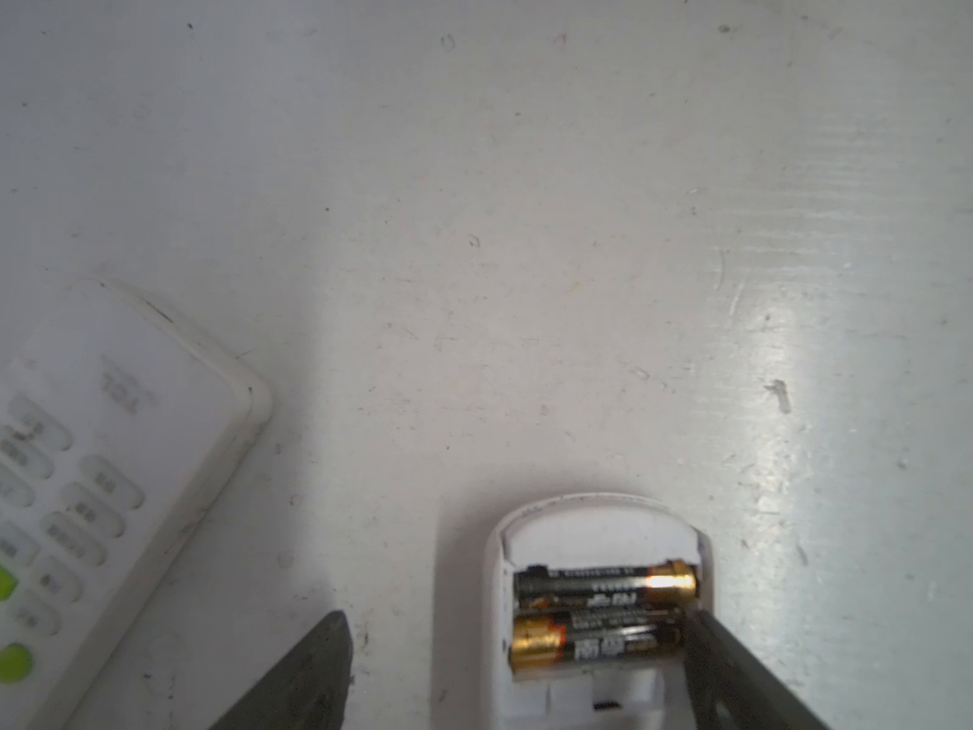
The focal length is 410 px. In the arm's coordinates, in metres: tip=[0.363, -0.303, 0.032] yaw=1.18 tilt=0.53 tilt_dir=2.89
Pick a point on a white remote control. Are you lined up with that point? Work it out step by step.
White remote control: pixel (36, 543)
Where the gripper would land: (505, 631)
Gap right in the image ~ -0.121 m
Gap up in the image ~ 0.017 m
Image right, in the arm's axes = (cos(yaw), sin(yaw)) = (cos(1.18), sin(1.18)) = (0.381, 0.925)
Image up, in the arm's axes = (-sin(yaw), cos(yaw)) = (-0.925, 0.381)
Move = gap right * image right + gap up * image up = -0.121 * (0.381, 0.925) + 0.017 * (-0.925, 0.381) = (-0.062, -0.105) m
Target = tip + move = (0.363, -0.303) + (-0.062, -0.105) = (0.301, -0.408) m
Distance to move = sqrt((-0.062)**2 + (-0.105)**2) = 0.122 m
Lined up (within 0.02 m)? 0.122 >= 0.02, so no
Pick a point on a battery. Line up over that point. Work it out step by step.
Battery: pixel (664, 584)
Where the gripper would land: (505, 631)
Gap right in the image ~ 0.035 m
Gap up in the image ~ 0.012 m
Image right, in the arm's axes = (cos(yaw), sin(yaw)) = (cos(1.18), sin(1.18)) = (0.381, 0.925)
Image up, in the arm's axes = (-sin(yaw), cos(yaw)) = (-0.925, 0.381)
Move = gap right * image right + gap up * image up = 0.035 * (0.381, 0.925) + 0.012 * (-0.925, 0.381) = (0.002, 0.037) m
Target = tip + move = (0.363, -0.303) + (0.002, 0.037) = (0.365, -0.266) m
Distance to move = sqrt(0.002**2 + 0.037**2) = 0.037 m
Lined up to begin with (within 0.02 m)? 0.037 >= 0.02, so no
